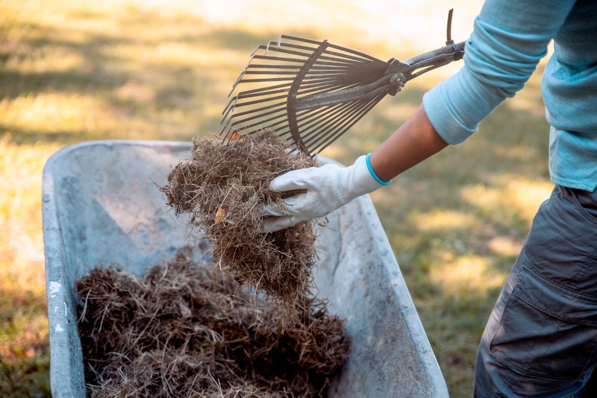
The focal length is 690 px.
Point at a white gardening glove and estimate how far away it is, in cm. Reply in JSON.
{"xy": [318, 192], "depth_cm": 118.1}
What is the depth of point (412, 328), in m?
1.215
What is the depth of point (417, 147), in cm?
108.2
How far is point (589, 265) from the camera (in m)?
1.070
